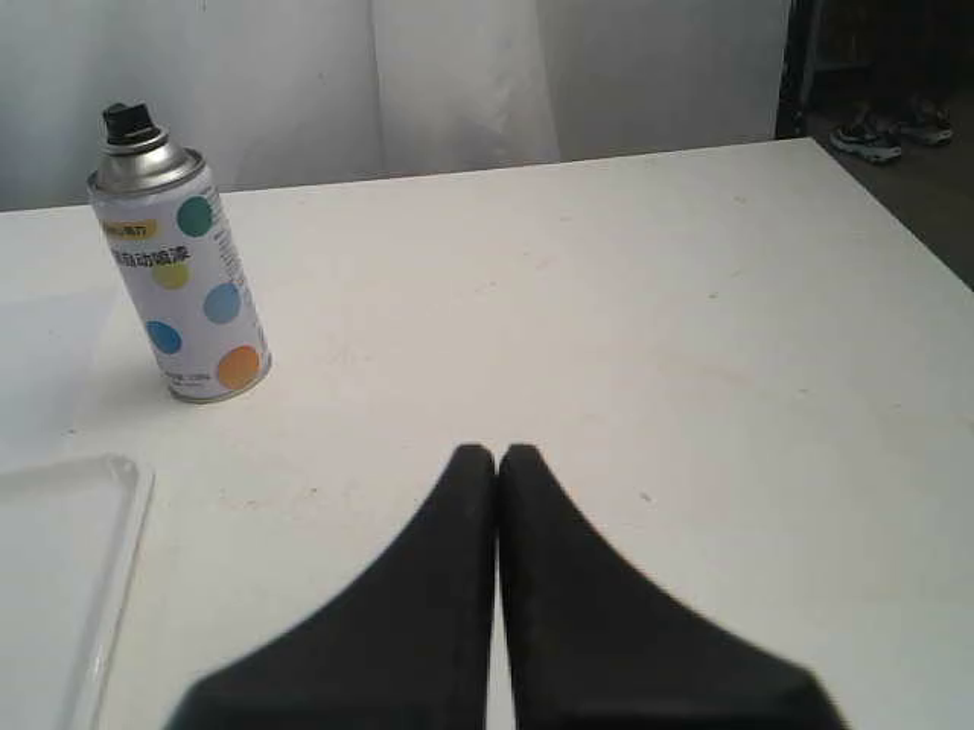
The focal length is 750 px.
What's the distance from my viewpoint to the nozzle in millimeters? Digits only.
371

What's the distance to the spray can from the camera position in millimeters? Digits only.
400

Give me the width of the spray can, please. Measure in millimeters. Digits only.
60

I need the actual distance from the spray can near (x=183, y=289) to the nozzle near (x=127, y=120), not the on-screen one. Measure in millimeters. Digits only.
88

